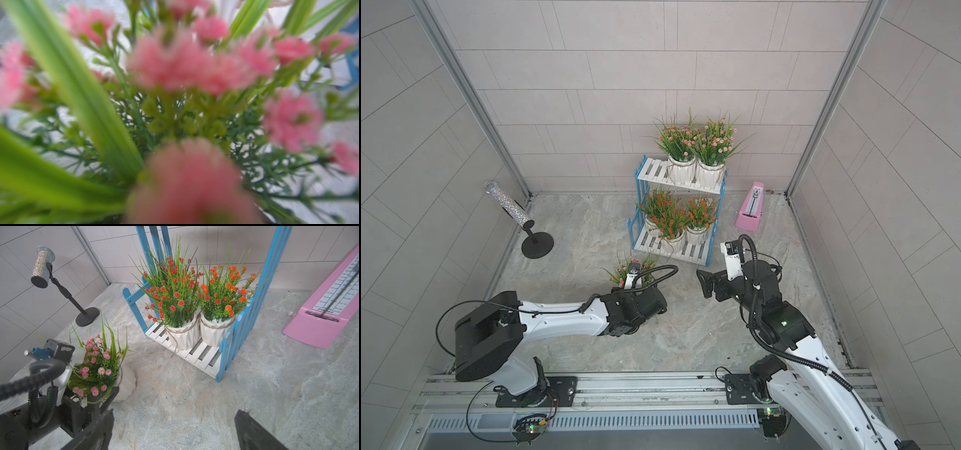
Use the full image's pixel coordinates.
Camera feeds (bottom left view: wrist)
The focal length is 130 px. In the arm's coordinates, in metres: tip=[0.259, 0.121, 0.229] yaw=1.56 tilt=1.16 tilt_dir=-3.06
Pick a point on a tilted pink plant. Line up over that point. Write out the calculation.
Tilted pink plant: pixel (97, 365)
Going straight down, the gripper lands at: (198, 439)
Offset right in the picture ~ -0.197 m
Offset up in the picture ~ 0.119 m
Picture right, in the arm's axes = (cos(yaw), sin(yaw)) = (cos(1.56), sin(1.56)) = (0.011, 1.000)
Picture up, in the arm's axes = (-sin(yaw), cos(yaw)) = (-1.000, 0.011)
Move = offset right * picture right + offset up * picture up = -0.197 * (0.011, 1.000) + 0.119 * (-1.000, 0.011) = (-0.121, -0.196) m
Target = tip + move = (0.259, 0.121) + (-0.121, -0.196) = (0.138, -0.075) m
Distance to move = sqrt((-0.121)**2 + (-0.196)**2) = 0.230 m
Lined up to begin with (within 0.02 m)? 0.230 >= 0.02, so no
